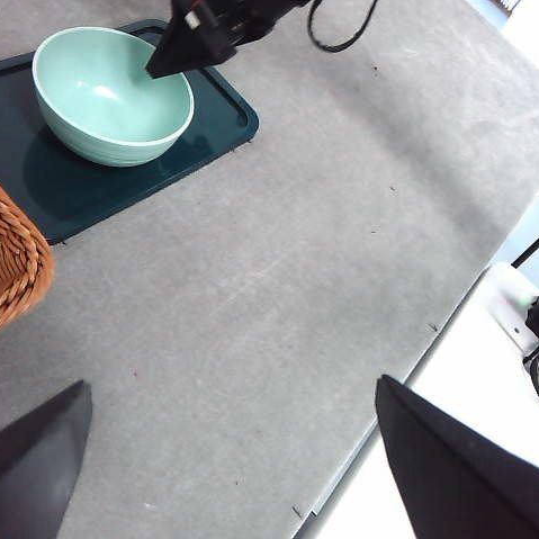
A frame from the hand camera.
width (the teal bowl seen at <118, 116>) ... 4.7 inches.
